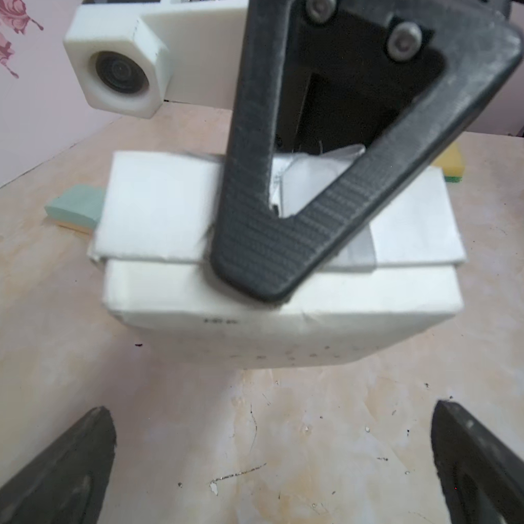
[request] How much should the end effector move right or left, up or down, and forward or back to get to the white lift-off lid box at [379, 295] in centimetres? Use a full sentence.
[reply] The displacement from the fingertips to the white lift-off lid box in the end-effector frame is 2.2 centimetres right, 4.5 centimetres up and 0.6 centimetres back.
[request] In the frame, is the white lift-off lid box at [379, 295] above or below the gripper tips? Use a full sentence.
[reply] In the frame, the white lift-off lid box at [379, 295] is above the gripper tips.
